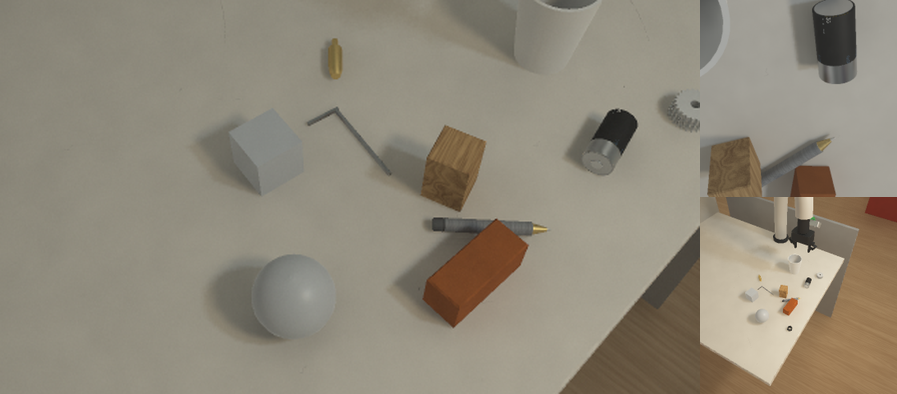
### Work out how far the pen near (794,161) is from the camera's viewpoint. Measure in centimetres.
32.3

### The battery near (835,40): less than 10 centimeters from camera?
No.

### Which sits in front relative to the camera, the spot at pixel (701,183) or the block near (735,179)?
block near (735,179)

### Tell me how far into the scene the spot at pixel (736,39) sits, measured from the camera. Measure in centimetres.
25.7

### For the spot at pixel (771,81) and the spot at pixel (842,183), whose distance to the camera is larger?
spot at pixel (842,183)

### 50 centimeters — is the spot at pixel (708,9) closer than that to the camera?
Yes.

